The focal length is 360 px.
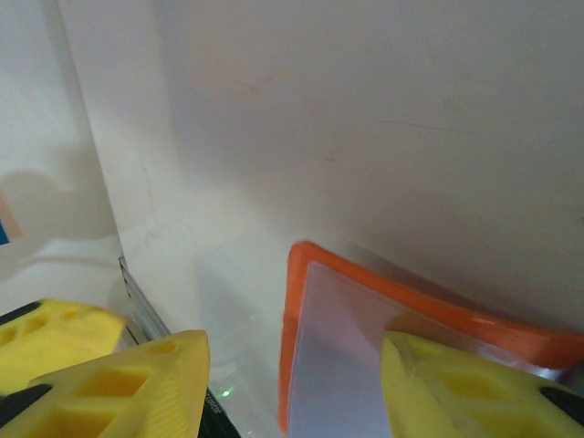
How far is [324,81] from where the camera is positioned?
0.377 feet

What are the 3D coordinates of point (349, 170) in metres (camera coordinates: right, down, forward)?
(0.019, -0.016, 0.118)

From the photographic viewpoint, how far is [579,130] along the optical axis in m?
0.07

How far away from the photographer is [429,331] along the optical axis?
8.9 centimetres

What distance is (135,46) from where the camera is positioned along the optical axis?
242 millimetres

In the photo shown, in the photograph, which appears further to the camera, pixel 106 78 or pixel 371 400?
pixel 106 78

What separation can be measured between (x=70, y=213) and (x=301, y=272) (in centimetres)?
51.2

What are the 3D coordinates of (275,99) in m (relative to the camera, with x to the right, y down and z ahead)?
(-0.006, -0.046, 0.138)

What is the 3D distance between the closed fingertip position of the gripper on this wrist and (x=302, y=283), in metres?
0.03

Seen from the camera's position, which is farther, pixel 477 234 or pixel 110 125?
pixel 110 125

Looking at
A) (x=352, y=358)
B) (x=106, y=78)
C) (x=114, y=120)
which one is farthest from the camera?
(x=114, y=120)

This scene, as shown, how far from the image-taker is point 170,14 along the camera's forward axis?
18.7cm

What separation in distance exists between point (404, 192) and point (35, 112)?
512mm

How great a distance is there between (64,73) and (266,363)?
0.45 meters

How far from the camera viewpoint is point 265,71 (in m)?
0.14

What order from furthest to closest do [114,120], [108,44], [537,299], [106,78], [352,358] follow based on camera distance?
1. [114,120]
2. [106,78]
3. [108,44]
4. [352,358]
5. [537,299]

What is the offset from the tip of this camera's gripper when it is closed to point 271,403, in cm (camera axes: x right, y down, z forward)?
(-1.4, 9.0, 14.4)

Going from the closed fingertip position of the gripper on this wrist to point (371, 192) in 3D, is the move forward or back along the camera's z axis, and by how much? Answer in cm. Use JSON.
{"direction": "forward", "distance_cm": 1.9}

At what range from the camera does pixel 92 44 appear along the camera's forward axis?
0.33 m

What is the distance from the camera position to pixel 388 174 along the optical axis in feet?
0.35

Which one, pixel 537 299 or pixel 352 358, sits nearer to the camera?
pixel 537 299

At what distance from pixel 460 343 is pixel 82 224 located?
0.56 metres

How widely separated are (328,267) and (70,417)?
0.07m

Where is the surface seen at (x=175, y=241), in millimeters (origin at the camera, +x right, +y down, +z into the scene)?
(-97, 19, 304)

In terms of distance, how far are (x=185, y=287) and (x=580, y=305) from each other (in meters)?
0.29

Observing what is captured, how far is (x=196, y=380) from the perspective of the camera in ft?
0.28

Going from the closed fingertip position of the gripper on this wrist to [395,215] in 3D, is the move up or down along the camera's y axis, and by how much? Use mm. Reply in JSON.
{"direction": "up", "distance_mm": 35}
